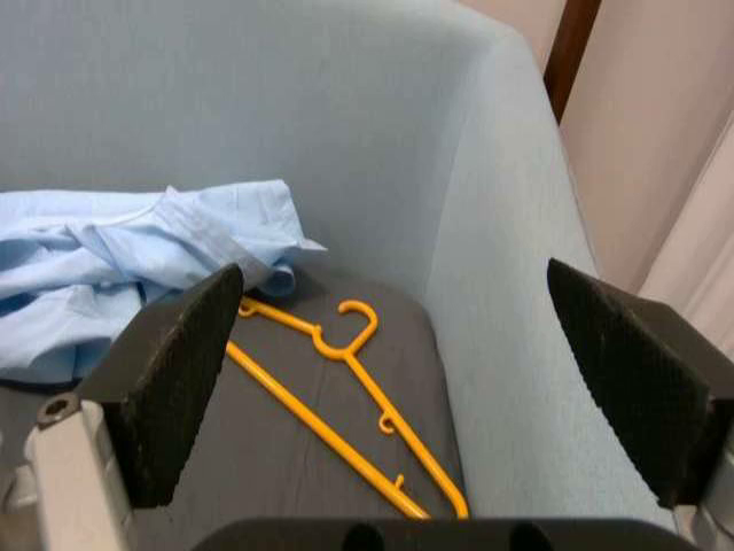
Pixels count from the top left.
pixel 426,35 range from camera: 22.8 inches
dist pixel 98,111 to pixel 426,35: 22.3 inches
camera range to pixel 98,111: 24.9 inches
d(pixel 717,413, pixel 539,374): 10.4 inches
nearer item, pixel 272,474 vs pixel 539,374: Pixel 539,374
